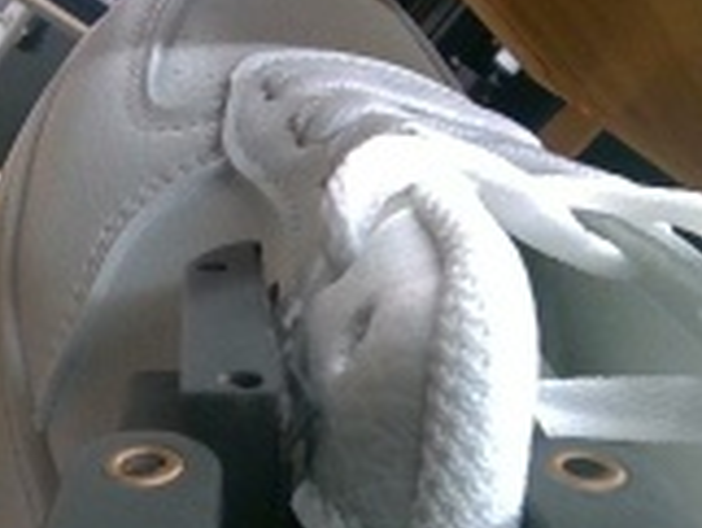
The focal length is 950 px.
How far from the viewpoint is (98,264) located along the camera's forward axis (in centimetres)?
15.0

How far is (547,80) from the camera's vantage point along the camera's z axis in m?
0.471

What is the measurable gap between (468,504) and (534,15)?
31.2cm

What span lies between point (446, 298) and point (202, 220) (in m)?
0.069

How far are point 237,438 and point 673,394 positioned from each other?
0.171ft

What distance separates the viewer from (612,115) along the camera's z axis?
421 millimetres

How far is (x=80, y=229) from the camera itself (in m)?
0.158

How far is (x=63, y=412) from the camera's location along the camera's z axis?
14.3 cm

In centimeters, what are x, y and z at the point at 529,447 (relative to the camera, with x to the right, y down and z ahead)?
(1.5, 1.6, 8.3)

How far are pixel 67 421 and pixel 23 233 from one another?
0.040m

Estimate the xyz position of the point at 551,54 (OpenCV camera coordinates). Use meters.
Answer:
(0.081, -0.085, 0.407)

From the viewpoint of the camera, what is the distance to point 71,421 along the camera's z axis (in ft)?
0.467

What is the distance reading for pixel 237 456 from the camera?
84 mm

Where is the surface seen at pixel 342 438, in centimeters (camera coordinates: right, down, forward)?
(-0.1, 1.6, 8.5)

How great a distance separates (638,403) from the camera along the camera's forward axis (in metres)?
0.108

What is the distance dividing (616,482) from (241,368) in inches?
1.36

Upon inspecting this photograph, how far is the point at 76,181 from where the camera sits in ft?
0.539
